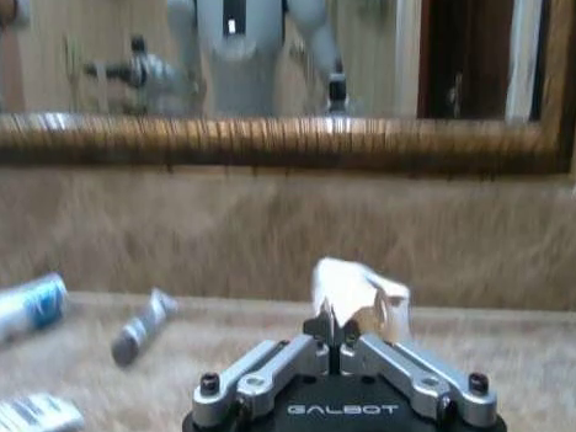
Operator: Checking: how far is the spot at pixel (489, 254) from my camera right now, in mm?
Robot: around 485 millimetres
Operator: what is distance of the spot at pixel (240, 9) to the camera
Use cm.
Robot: around 126.8 centimetres
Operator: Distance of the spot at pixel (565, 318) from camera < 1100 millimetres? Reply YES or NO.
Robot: YES
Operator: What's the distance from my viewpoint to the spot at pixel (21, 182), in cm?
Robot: around 53.1 centimetres
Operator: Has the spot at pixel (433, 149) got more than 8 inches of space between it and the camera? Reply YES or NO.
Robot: YES
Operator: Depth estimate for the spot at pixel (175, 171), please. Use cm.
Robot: around 50.8 centimetres
